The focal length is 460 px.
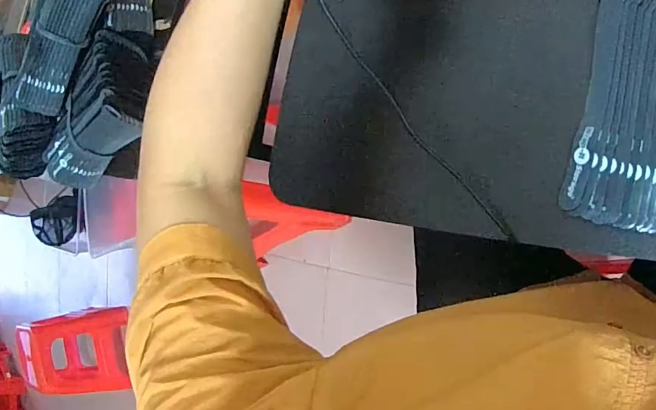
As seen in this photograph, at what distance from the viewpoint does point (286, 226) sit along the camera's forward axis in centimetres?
119.0

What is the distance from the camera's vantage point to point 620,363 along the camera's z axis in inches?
9.24

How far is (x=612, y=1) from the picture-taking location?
292mm

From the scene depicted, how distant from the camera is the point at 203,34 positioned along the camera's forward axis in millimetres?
288

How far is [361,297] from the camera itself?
122.2 centimetres

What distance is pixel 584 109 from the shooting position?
1.023 ft

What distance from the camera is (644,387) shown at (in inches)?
8.76
